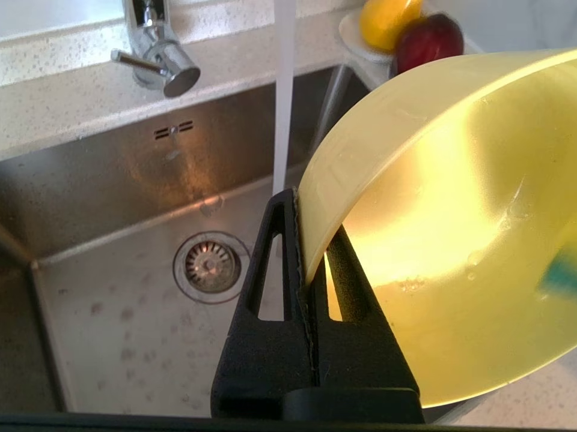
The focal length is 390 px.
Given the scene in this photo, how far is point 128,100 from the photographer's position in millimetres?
435

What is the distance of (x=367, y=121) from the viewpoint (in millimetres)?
111

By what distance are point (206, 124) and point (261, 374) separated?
1.533ft

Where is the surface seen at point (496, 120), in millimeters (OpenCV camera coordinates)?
(75, -35, 149)

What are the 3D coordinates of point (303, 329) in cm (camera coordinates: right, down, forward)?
(0.3, 2.5, 8.6)

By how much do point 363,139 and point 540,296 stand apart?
105 millimetres

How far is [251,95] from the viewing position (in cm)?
50.9

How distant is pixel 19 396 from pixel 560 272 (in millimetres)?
440

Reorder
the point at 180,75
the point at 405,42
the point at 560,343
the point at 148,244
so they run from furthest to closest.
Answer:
the point at 148,244, the point at 405,42, the point at 180,75, the point at 560,343

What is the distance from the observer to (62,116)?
0.411m

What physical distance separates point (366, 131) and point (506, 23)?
0.485 m

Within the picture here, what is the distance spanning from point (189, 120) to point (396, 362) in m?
0.455

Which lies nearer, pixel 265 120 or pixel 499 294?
pixel 499 294

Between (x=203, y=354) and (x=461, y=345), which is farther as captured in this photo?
(x=203, y=354)

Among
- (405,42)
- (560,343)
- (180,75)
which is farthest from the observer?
(405,42)

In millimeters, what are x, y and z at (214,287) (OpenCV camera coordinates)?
(-114, 108, 583)

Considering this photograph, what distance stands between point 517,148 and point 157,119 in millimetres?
395

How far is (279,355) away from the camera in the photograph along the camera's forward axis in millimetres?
79

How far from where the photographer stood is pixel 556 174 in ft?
0.495

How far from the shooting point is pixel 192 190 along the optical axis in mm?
605

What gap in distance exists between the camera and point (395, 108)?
10.4 cm

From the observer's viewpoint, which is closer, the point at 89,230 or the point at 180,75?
the point at 180,75

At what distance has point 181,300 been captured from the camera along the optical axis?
56.2 cm
